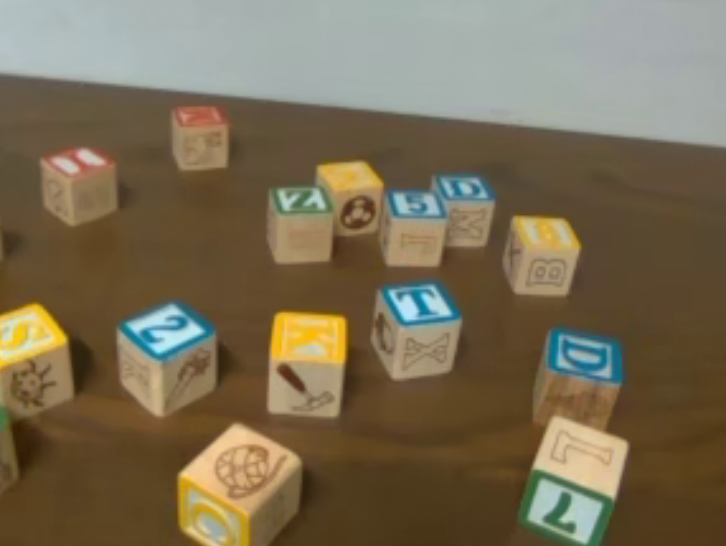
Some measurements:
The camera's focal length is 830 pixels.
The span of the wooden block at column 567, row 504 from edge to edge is 3.0 cm.
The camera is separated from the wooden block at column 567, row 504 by 29.1 cm.
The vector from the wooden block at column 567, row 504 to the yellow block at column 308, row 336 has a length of 11.8 cm.
